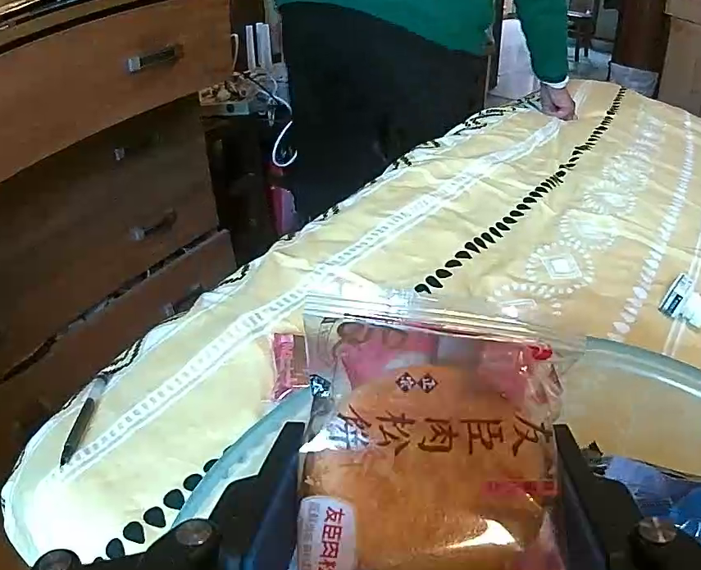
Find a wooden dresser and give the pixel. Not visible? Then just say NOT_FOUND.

(17,147)

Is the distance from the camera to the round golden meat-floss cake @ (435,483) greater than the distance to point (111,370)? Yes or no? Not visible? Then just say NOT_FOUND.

no

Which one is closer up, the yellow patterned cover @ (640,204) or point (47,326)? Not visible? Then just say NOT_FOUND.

the yellow patterned cover @ (640,204)

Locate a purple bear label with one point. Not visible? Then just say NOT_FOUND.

NOT_FOUND

